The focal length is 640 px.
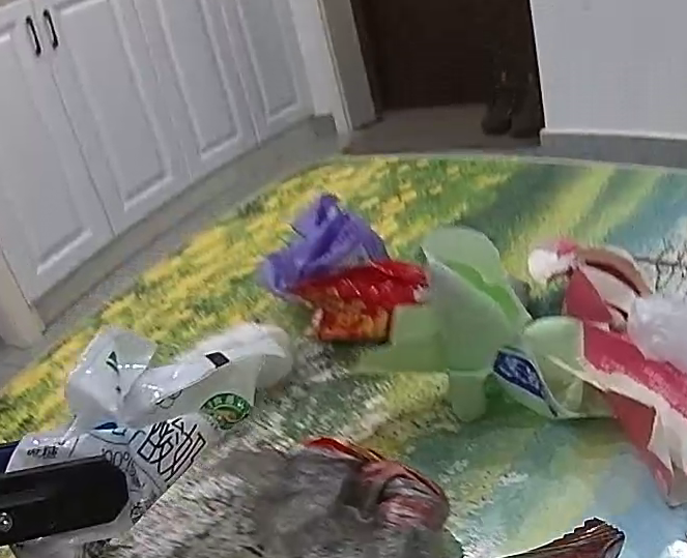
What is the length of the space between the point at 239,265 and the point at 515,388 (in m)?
0.264

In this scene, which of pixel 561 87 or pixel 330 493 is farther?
pixel 561 87

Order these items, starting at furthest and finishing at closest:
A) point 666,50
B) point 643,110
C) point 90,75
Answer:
point 90,75 → point 643,110 → point 666,50

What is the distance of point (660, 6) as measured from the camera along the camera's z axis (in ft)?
4.478

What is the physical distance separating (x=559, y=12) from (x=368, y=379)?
1.572m

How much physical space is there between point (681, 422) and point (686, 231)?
0.190m

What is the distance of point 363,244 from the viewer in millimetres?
303

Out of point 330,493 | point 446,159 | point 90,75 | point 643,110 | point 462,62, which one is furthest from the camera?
point 462,62

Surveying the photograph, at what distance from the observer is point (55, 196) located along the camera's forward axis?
1800 mm

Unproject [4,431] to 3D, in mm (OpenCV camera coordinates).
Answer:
(-217, 78, 355)

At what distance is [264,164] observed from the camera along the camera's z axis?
2.511 m

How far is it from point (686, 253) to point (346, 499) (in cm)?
22.0

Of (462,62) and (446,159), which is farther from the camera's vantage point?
(462,62)

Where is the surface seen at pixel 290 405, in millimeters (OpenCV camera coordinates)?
(-24, 54, 276)

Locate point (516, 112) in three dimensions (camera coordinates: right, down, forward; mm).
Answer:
(535, -567, 2018)

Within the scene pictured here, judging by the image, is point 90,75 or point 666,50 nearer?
point 666,50

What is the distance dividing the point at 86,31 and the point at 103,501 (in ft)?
6.532

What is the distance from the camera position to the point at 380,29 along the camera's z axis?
2.568 metres

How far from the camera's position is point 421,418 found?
0.242 meters

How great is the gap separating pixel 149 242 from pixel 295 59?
997 millimetres

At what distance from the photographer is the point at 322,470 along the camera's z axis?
199 millimetres

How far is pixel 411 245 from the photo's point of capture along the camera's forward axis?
1.247ft

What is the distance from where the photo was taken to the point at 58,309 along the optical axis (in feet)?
6.040
